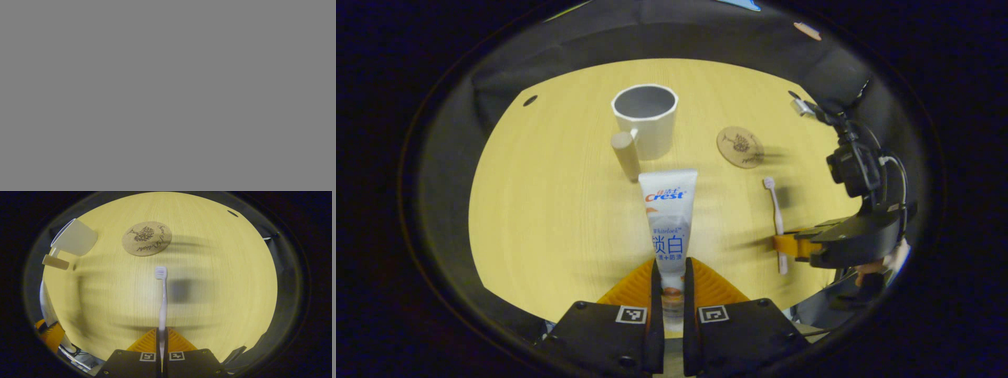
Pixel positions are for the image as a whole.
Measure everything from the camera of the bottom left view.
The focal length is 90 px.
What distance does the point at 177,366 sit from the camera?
4.4 cm

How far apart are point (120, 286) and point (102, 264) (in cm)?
5.7

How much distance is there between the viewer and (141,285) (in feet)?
0.41

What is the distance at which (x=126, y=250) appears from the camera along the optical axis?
0.407ft

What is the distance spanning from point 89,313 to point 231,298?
9.80 inches

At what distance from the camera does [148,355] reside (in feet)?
0.19

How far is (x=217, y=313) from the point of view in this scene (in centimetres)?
12.5

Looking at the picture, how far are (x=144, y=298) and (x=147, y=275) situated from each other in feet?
0.12

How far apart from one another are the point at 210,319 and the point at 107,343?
0.19 meters

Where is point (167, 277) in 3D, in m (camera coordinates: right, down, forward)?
(0.002, -0.011, 0.127)

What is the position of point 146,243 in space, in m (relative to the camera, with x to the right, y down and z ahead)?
(-0.027, -0.070, 0.125)

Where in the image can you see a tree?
[146, 238]

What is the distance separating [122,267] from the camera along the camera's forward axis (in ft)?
0.41

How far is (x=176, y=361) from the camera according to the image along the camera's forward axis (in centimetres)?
5.0

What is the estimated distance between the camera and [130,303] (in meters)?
0.12
